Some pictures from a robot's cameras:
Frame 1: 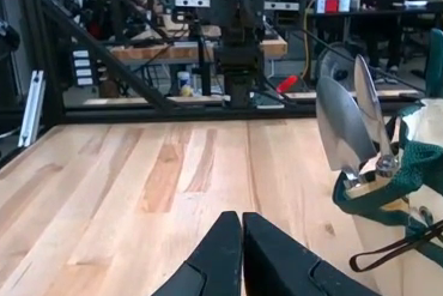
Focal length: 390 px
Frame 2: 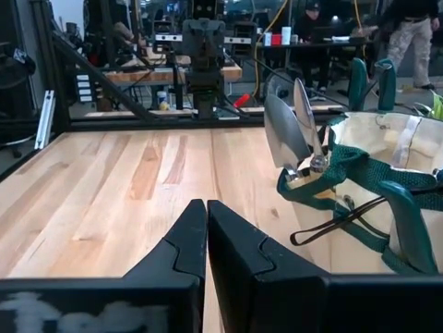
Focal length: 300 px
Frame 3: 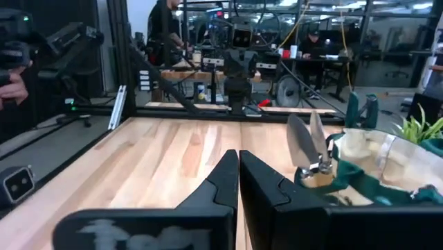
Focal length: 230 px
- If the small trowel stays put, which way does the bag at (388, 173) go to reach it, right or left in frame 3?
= left
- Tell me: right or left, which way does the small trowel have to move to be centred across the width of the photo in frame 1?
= left
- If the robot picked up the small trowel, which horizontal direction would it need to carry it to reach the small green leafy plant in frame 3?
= right
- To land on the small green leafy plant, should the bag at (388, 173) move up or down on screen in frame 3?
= up
